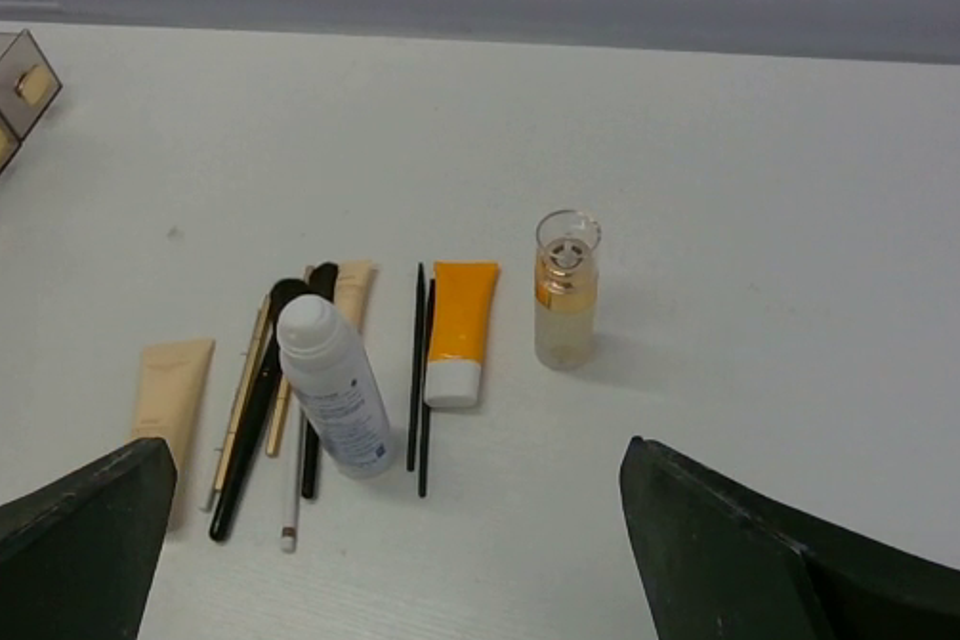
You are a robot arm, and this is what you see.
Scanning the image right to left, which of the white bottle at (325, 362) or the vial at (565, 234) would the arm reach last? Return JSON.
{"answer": "the white bottle"}
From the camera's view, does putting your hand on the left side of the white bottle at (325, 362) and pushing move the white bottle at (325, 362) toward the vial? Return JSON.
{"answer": "yes"}
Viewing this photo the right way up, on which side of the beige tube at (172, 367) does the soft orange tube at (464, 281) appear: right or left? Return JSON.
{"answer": "right"}
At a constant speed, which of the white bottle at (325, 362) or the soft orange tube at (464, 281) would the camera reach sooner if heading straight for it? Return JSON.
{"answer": "the white bottle"}
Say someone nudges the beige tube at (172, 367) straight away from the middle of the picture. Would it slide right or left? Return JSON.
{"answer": "left"}
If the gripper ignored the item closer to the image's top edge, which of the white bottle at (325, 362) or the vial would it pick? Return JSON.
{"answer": "the white bottle"}
